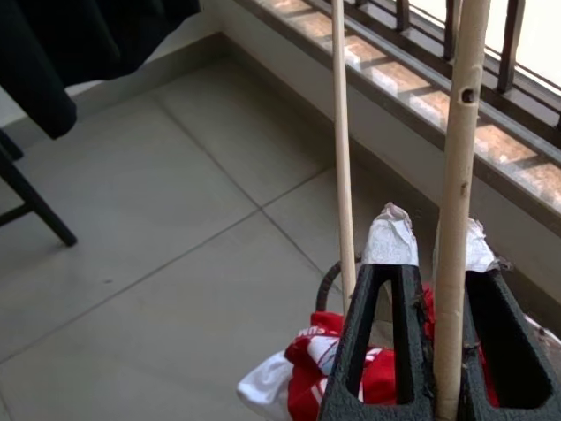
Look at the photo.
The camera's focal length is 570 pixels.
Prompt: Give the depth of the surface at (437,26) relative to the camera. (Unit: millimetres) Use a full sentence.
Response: The distance between the lens and the surface at (437,26) is 1040 millimetres.

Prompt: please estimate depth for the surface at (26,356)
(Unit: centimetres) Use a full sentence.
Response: The depth of the surface at (26,356) is 115.9 centimetres.

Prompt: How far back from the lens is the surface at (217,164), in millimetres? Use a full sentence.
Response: The surface at (217,164) lies at roughly 1405 millimetres from the camera.

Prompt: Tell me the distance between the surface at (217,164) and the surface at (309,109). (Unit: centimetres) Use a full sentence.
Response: From the surface at (217,164) to the surface at (309,109) it is 25.3 centimetres.

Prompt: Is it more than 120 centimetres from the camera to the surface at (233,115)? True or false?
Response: true

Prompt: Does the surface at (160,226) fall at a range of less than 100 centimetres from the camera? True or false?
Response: false

